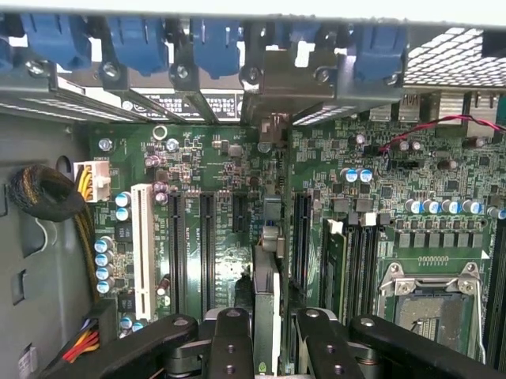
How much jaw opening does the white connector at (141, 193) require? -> 1.3 cm
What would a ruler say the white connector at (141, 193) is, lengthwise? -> 8.7 cm
